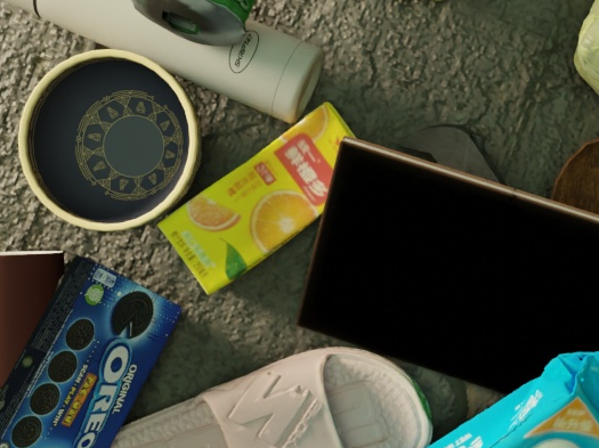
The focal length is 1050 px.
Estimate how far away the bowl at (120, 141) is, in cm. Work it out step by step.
Edge pixels: (18, 139), (201, 141)
Actual span ≈ 11.8 cm
Span in the image = √((201 − 18)² + (141 − 139)²) = 183 px
Distance = focal length × actual span ÷ span in the image = 1050 × 11.8 ÷ 183 = 67.7 cm
